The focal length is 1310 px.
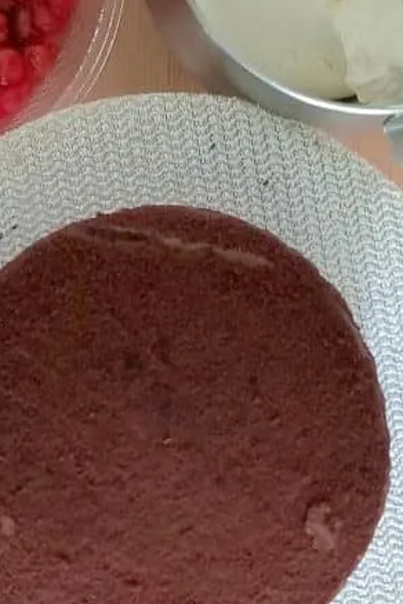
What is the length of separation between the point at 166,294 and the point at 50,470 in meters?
0.13

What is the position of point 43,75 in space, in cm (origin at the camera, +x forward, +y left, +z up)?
(86, 10, 15)

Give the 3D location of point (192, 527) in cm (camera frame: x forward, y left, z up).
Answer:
(79, 1, -14)

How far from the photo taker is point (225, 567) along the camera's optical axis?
0.79m

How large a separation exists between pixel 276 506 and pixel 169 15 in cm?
32

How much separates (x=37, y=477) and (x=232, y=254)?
18 centimetres

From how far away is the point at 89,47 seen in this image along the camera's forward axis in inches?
34.4

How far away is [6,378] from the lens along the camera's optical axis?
30.6 inches

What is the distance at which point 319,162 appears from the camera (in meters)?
0.84

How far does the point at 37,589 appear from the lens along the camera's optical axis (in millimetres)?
779

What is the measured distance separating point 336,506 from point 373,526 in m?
0.03

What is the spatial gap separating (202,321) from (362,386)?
0.11 meters

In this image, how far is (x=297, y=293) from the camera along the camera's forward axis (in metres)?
0.81

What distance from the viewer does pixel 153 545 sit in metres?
0.79

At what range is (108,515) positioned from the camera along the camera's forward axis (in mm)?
782

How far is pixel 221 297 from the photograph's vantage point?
0.80 metres

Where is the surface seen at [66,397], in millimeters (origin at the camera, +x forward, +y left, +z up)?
(776, 80, -57)

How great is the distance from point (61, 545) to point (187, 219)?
0.21 meters
